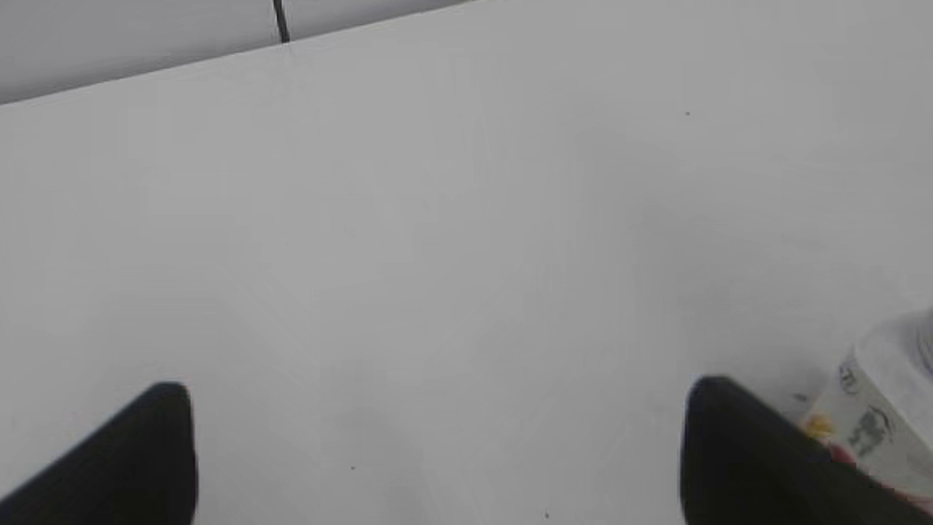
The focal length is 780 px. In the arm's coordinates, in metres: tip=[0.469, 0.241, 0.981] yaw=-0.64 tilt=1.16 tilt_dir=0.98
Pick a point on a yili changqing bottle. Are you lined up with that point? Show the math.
Yili changqing bottle: at (877, 423)
Spot straight below the gripper: below the image
Gap right in the image ≈ 0.139 m
Gap up in the image ≈ 0.083 m
Image right, in the arm's axes = (cos(yaw), sin(yaw)) = (cos(-0.64), sin(-0.64)) = (0.802, -0.597)
Image up, in the arm's axes = (-sin(yaw), cos(yaw)) = (0.597, 0.802)
Move = gap right · image right + gap up · image up = 0.139 · (0.802, -0.597) + 0.083 · (0.597, 0.802) = (0.161, -0.016) m
Goal = tip + move = (0.469, 0.241) + (0.161, -0.016) = (0.630, 0.225) m
Distance to move = √(0.161² + (-0.016)²) = 0.162 m
Lined up (within 0.02 m)? 0.162 ≥ 0.02, so no
